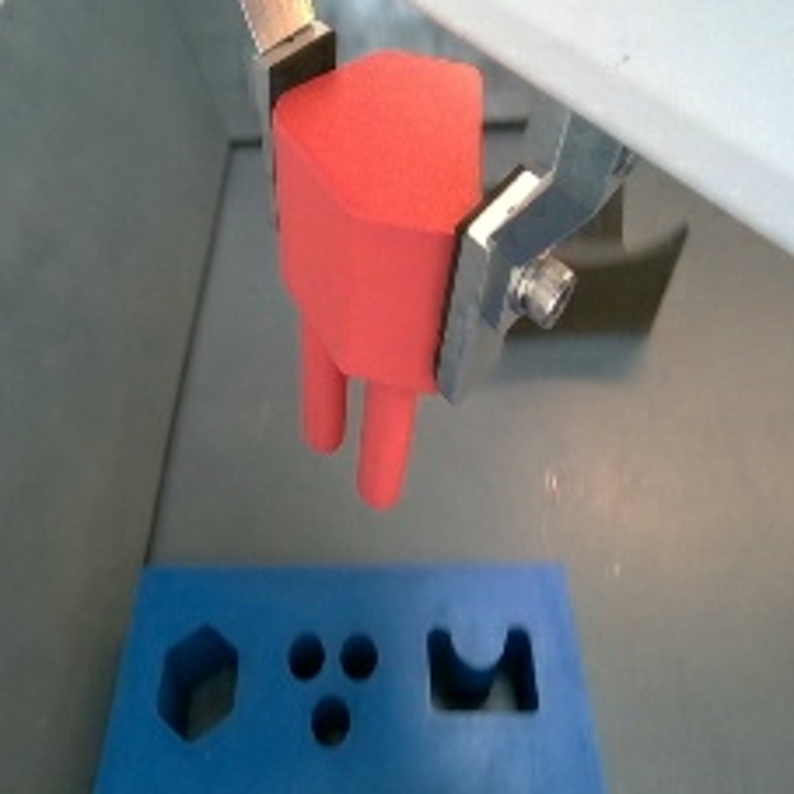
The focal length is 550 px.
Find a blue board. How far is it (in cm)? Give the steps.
Location: (358, 760)
Edge pixels: (117, 697), (585, 697)
Span in the image = 585 - 117 = 468 px
True span ~ 22.7 cm
Distance = focal length * true span / span in the image = 550 * 22.7 / 468 = 26.7 cm
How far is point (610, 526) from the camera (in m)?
0.349
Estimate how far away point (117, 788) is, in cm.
25.1
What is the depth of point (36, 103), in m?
0.409
